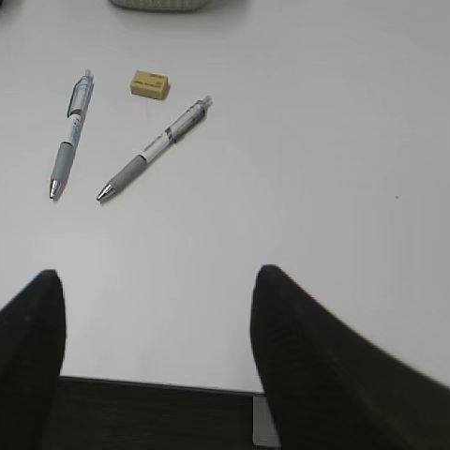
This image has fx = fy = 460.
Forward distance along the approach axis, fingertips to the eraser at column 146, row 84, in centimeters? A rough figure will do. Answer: The gripper's remaining advance to be level with the eraser at column 146, row 84 is 34 centimeters.
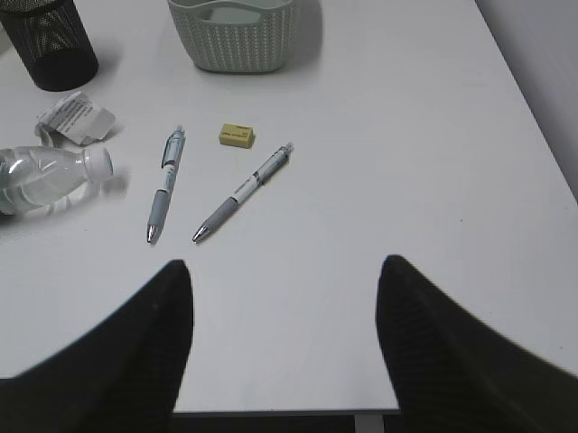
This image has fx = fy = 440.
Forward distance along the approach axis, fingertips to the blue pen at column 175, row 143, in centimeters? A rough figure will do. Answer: The gripper's remaining advance to be level with the blue pen at column 175, row 143 is 34 centimeters.
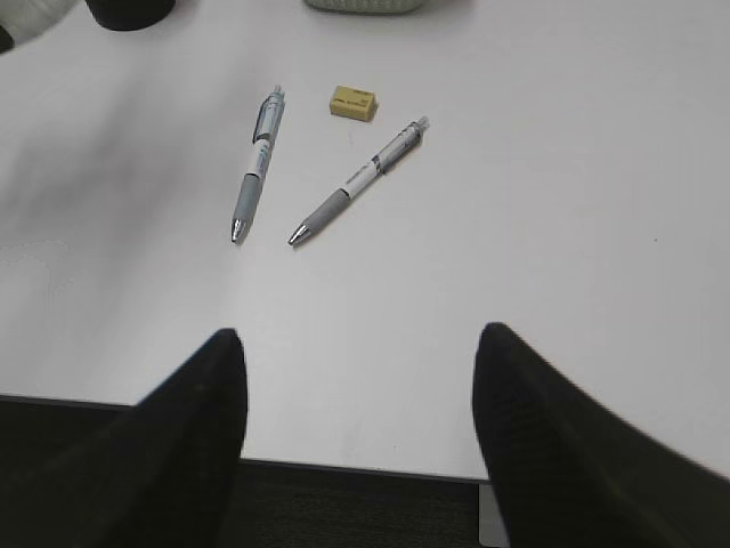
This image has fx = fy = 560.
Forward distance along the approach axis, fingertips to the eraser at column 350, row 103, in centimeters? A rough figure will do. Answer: The gripper's remaining advance to be level with the eraser at column 350, row 103 is 34 centimeters.
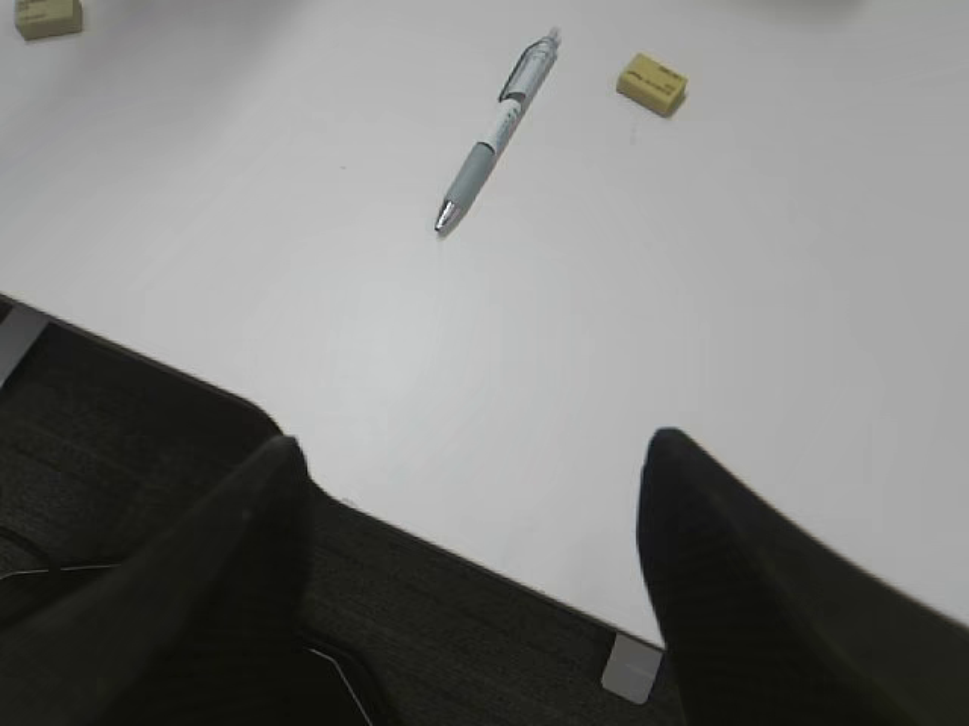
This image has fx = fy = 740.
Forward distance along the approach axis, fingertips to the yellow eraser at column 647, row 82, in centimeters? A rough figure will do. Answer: The gripper's remaining advance to be level with the yellow eraser at column 647, row 82 is 31 centimeters.
